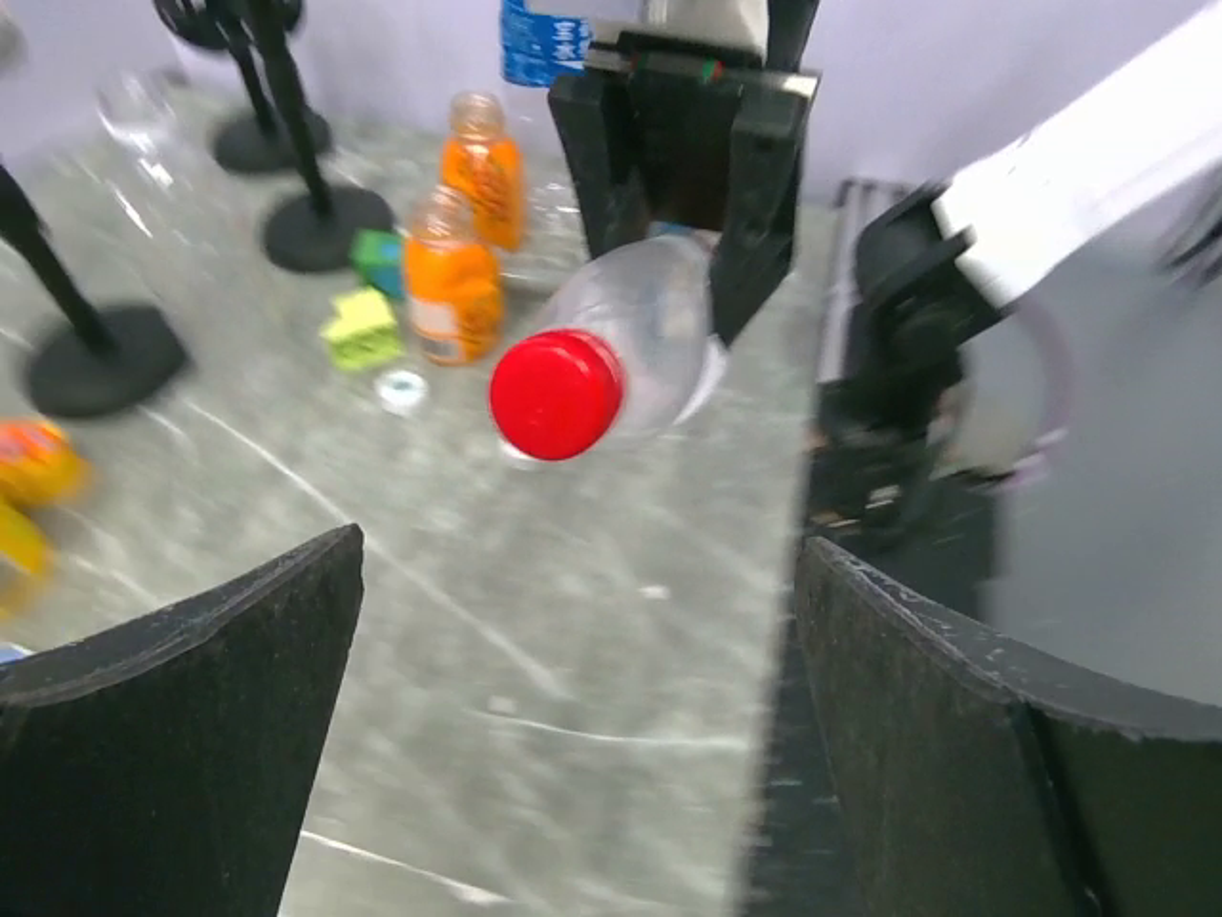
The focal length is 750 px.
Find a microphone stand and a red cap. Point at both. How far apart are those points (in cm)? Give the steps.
Microphone stand: at (100, 363), depth ≈ 50.1 cm
Red cap: at (558, 383), depth ≈ 18.2 cm
Difference in the image plane ≈ 33.6 cm
Depth difference = 50.1 - 18.2 = 31.9 cm
Distance = sqrt(difference in the image plane^2 + depth difference^2) = sqrt(33.6^2 + 31.9^2) = 46.3 cm
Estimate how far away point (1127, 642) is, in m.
0.42
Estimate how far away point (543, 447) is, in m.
0.19
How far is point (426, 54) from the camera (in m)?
0.71
